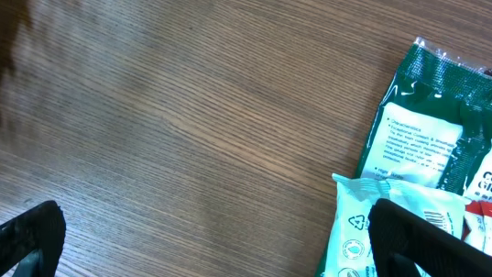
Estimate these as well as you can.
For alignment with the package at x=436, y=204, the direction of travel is right.
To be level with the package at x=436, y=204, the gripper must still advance 7.0 centimeters.
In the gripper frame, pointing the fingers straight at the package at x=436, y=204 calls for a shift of 13.7 centimeters to the right and 6.1 centimeters down.
